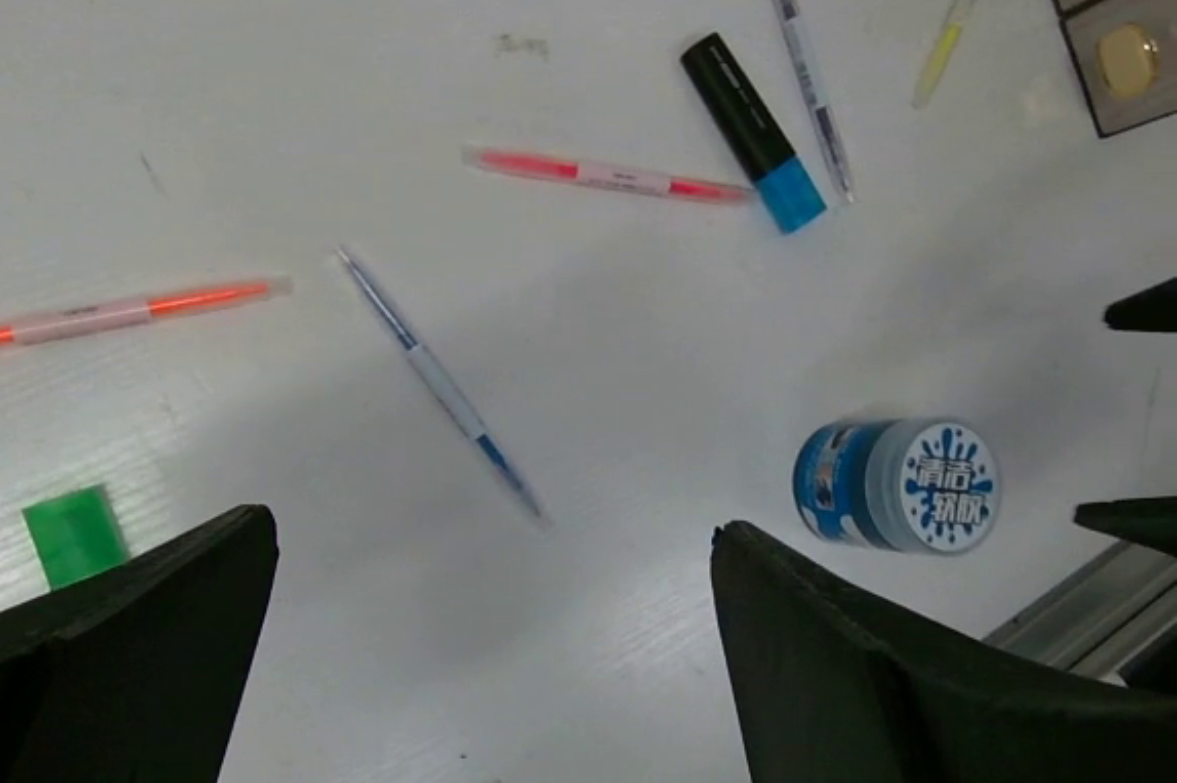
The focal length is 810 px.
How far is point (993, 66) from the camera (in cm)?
47.0
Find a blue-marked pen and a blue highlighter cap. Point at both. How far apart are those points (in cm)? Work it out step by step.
Blue-marked pen: at (427, 365), depth ≈ 34.9 cm
Blue highlighter cap: at (792, 195), depth ≈ 40.3 cm
Gap in the image plane ≈ 19.9 cm
Depth gap = 40.3 - 34.9 = 5.4 cm
Straight-line distance = sqrt(gap in the image plane^2 + depth gap^2) = sqrt(19.9^2 + 5.4^2) = 20.6 cm
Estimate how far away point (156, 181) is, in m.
0.319
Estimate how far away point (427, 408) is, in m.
0.352
